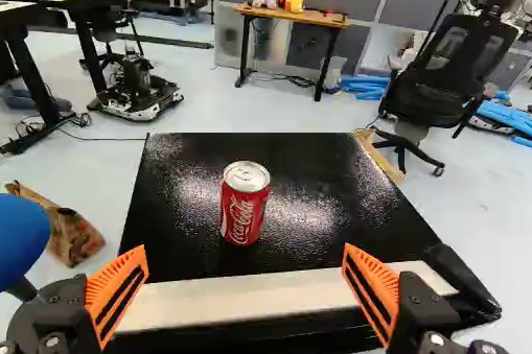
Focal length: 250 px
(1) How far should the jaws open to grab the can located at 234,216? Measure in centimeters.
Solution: 5.6 cm
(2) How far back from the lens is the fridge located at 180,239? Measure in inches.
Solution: 13.5 in
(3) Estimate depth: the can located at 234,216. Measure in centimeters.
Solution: 30.0 cm
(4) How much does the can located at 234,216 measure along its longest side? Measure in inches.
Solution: 4.4 in
